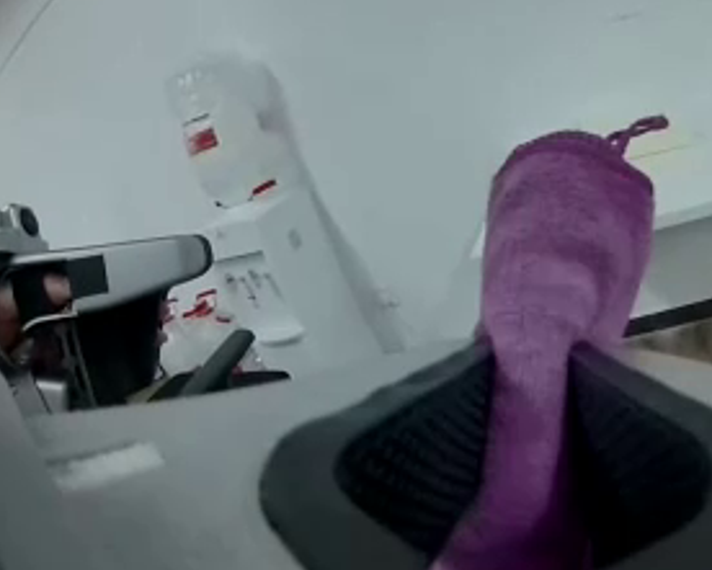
- Along the viewing direction, how far away is the cloth @ column 555, row 272?
- ~9.9 cm.
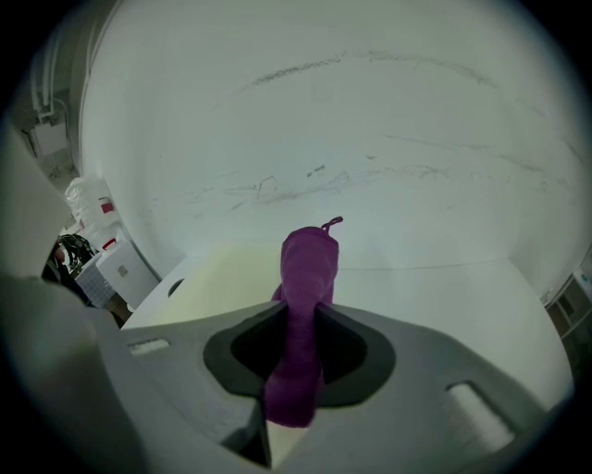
- Along the viewing direction, how far away is the purple cloth @ column 307, row 260?
- ~11.1 cm.
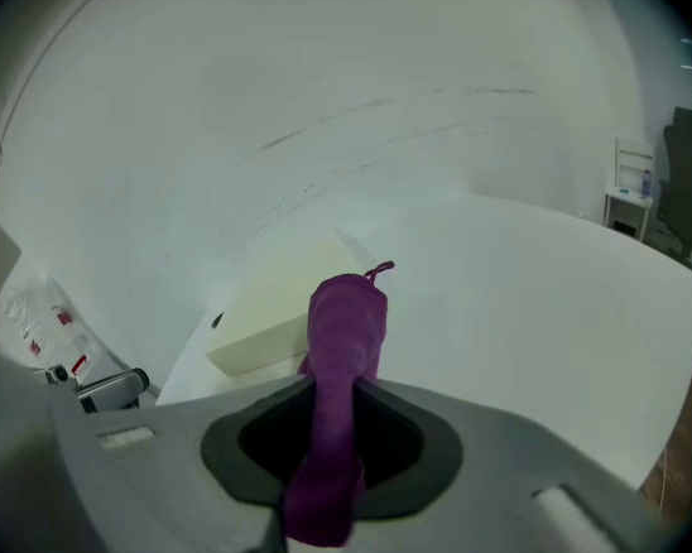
- Along the viewing direction, how far away is point column 279, row 403?
- ~6.9 cm.
